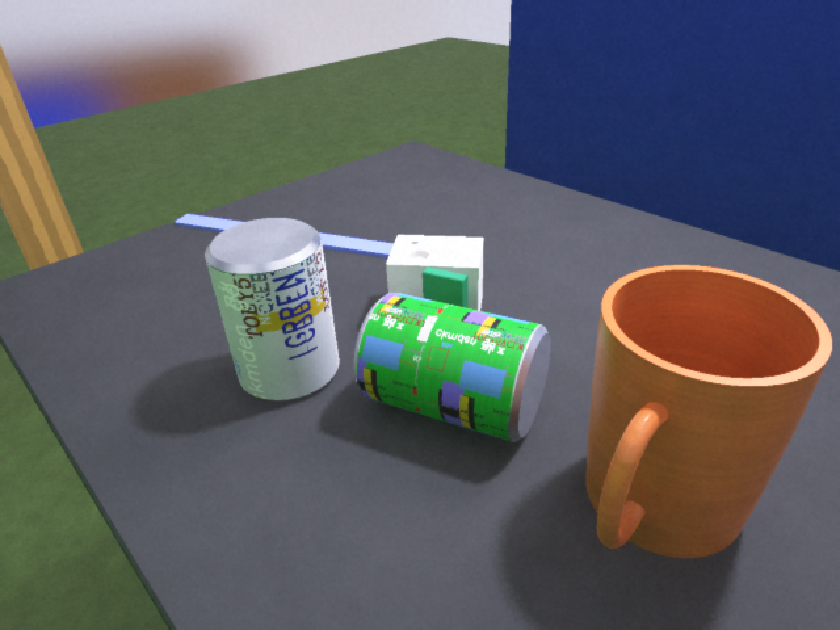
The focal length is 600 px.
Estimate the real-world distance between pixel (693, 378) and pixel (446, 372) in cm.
Roughly 15cm
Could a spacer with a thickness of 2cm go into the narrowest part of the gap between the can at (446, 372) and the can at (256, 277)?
Yep
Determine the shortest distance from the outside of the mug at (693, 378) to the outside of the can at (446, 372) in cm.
Roughly 4cm
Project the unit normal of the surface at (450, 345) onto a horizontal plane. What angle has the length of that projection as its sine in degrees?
Roughly 33 degrees
